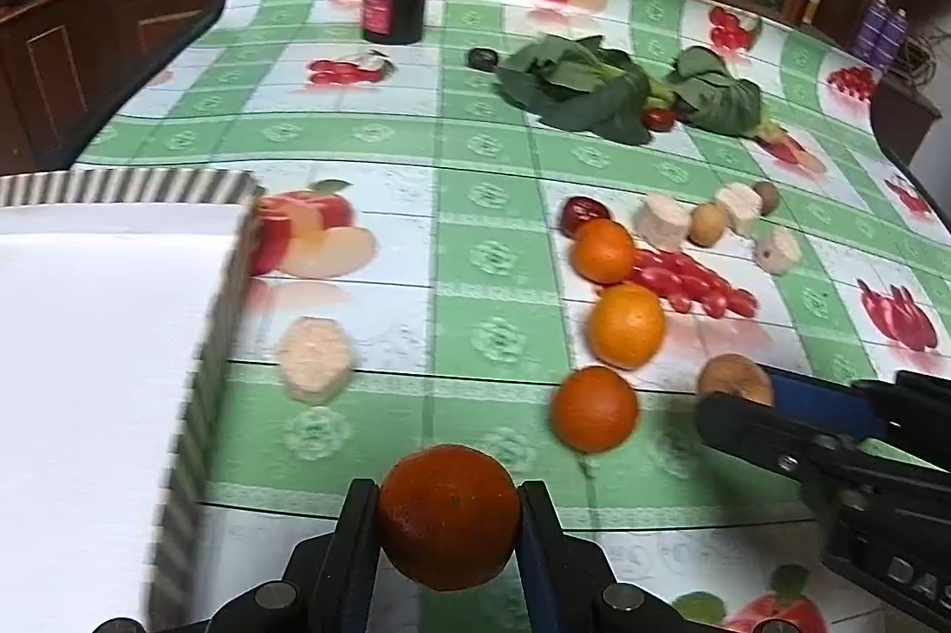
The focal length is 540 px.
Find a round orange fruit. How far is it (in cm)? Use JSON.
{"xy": [449, 502], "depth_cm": 10.6}
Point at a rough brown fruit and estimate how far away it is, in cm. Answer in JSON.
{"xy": [728, 373], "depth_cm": 16.6}
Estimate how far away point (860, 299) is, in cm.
27.1
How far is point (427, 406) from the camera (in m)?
0.20
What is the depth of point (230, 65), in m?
0.36
